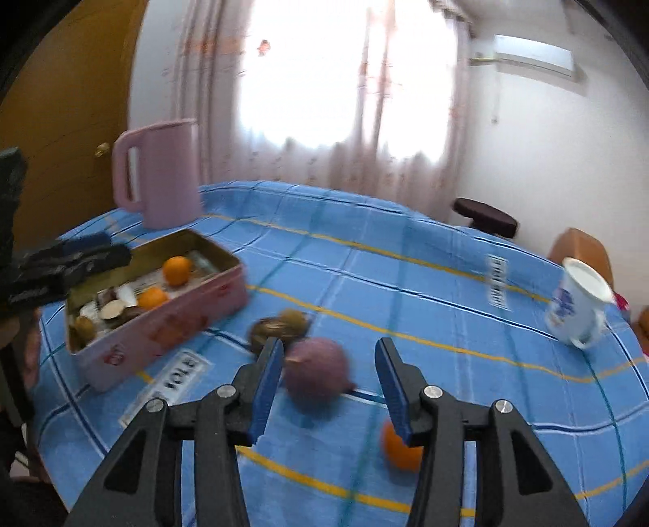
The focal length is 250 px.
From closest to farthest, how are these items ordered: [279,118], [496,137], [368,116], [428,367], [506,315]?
[428,367], [506,315], [279,118], [368,116], [496,137]

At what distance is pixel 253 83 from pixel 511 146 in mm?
2192

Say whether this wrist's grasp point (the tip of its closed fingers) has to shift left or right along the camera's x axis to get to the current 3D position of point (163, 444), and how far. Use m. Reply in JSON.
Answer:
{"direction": "left", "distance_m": 0.049}

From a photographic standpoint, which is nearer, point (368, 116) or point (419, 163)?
point (368, 116)

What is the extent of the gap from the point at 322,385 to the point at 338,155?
56.08 inches

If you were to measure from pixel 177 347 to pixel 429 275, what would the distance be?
0.322 meters

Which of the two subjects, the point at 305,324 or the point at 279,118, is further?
the point at 279,118

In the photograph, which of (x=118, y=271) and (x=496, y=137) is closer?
(x=118, y=271)

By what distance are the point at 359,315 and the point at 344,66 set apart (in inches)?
55.98

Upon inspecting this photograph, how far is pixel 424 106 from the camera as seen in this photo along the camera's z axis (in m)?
1.493

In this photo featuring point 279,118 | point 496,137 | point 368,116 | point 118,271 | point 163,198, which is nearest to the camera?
point 118,271

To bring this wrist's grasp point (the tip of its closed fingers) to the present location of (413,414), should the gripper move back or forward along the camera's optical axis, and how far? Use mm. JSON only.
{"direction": "back", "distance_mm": 62}

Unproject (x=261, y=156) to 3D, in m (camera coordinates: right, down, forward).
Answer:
(-0.308, -0.576, 1.040)

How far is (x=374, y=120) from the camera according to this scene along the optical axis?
127.3 centimetres

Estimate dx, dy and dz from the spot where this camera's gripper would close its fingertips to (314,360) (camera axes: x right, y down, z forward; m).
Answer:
(-0.009, 0.014, 0.018)

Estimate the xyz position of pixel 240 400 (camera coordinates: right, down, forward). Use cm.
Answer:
(-2.9, 4.1, 7.3)

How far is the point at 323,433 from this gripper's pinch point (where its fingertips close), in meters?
0.073

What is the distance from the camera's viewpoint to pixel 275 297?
0.885 feet

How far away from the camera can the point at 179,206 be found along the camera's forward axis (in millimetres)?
413

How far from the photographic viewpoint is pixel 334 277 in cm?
31.2

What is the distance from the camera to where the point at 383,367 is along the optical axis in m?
0.097

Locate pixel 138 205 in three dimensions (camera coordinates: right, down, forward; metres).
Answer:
(-0.378, -0.148, 0.379)

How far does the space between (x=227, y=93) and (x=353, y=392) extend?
115.2 cm

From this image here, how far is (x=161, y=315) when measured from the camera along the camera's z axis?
173 millimetres

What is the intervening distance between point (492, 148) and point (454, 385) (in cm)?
250.9

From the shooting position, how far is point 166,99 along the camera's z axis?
62.3 centimetres

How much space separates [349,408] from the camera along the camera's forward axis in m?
0.168
